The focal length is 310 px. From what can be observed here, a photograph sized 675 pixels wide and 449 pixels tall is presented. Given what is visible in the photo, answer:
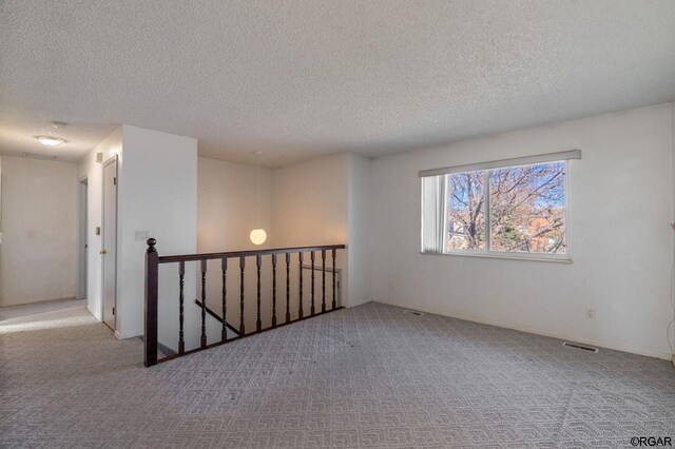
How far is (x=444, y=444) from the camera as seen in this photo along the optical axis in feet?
6.02

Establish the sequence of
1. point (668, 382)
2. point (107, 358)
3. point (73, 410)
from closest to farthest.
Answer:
point (73, 410), point (668, 382), point (107, 358)

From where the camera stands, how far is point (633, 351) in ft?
10.2

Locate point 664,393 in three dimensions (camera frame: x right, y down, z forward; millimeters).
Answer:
(2539, 1313, 2377)

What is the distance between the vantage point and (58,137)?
4043mm

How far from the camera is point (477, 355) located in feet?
10.1

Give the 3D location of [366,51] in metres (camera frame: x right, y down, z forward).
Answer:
(0.20, -1.20, 2.12)

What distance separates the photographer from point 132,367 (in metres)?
2.80

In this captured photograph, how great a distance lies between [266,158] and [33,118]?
293 centimetres

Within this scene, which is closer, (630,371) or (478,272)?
(630,371)

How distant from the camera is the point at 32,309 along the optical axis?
487cm

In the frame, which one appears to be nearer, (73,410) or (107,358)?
(73,410)

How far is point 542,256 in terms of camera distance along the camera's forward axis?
146 inches

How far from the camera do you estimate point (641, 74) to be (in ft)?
8.02

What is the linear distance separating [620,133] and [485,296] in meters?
2.34

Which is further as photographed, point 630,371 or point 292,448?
point 630,371

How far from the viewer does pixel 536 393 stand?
2.38 meters

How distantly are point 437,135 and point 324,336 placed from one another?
2.93 meters

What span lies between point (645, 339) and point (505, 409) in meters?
2.10

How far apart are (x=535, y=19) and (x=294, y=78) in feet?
5.46

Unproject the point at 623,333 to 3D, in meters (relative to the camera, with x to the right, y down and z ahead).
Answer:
(2.97, 1.13, 3.18)

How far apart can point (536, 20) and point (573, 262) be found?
2.77 meters

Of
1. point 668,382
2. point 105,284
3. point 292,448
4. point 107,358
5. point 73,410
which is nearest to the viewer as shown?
point 292,448
